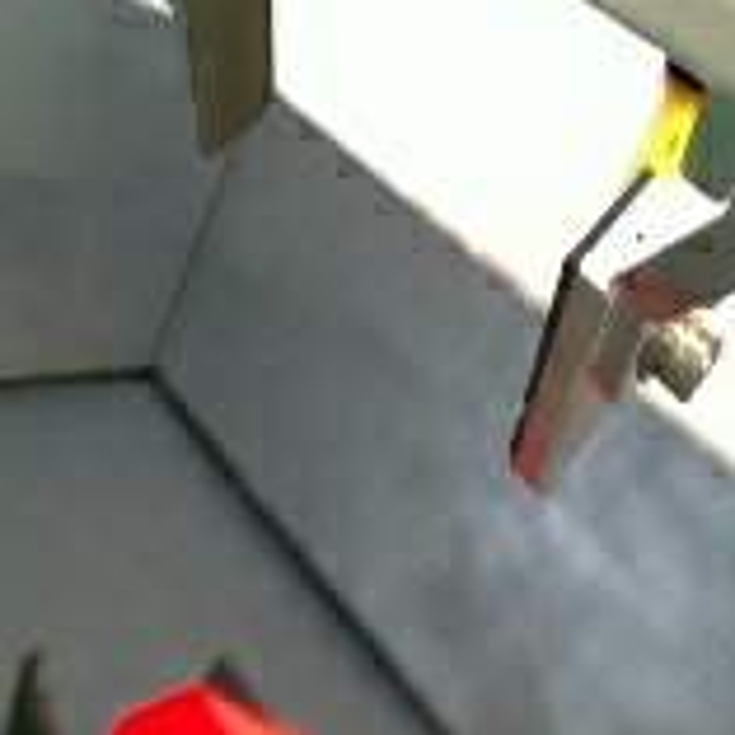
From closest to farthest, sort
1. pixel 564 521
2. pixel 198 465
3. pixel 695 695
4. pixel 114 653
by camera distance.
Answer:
pixel 114 653
pixel 695 695
pixel 564 521
pixel 198 465

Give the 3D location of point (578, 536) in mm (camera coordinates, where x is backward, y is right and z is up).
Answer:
(-424, 120, -73)

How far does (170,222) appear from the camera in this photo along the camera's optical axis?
0.53 metres

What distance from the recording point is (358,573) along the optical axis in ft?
1.39

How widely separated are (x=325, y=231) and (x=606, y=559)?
257 mm

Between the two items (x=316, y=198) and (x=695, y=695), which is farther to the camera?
(x=316, y=198)

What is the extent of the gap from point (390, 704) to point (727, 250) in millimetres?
332

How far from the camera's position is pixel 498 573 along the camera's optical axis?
16.43 inches

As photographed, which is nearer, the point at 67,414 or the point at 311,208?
the point at 67,414

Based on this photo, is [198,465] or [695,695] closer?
[695,695]

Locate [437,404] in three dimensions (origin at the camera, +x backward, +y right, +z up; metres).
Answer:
(-0.468, 0.044, -0.018)

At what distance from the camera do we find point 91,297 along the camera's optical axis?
1.528 ft

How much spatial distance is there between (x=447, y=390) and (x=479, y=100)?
0.24m

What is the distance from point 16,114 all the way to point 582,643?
401mm

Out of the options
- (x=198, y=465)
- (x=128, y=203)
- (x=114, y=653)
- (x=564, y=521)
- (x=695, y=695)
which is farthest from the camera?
(x=128, y=203)

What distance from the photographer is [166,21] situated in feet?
1.78

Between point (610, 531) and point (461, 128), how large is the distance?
31.2 cm

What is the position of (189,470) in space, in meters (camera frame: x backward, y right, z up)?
(-0.455, -0.112, -0.049)

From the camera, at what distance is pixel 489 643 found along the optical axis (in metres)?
0.40

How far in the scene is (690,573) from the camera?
1.347 feet

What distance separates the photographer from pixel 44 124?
1.478 feet

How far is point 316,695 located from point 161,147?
315mm

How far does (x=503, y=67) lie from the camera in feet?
2.03
